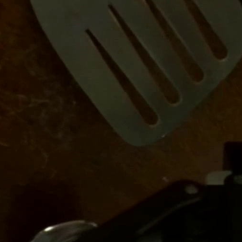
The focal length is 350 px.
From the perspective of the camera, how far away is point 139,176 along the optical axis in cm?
18.7

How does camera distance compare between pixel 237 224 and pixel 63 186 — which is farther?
pixel 63 186

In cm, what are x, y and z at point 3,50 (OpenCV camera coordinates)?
(-4.3, -2.6, 14.0)

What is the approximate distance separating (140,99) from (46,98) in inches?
1.54

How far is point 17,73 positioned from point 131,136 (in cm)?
5.0

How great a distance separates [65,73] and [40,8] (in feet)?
0.090

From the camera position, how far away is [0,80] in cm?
14.3

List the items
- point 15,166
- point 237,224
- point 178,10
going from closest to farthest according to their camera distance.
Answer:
point 237,224 < point 178,10 < point 15,166

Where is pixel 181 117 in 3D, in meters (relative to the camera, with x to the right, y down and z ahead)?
(0.025, -0.002, 0.145)

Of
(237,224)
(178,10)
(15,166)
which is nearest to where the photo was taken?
(237,224)

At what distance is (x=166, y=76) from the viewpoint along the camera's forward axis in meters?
0.141

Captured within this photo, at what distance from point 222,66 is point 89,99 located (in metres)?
0.060

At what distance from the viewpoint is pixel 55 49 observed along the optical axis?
0.140m

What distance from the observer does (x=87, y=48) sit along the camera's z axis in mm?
139

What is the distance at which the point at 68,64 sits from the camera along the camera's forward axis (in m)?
0.141

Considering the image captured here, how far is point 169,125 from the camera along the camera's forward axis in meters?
0.146

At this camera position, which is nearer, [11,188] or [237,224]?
[237,224]

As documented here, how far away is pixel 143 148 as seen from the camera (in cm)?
18.2

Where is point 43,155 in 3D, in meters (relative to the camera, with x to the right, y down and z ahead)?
(-0.034, 0.015, 0.162)

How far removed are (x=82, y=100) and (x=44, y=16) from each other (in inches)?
1.53

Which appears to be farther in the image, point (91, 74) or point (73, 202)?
point (73, 202)

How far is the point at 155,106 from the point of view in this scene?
0.144 meters
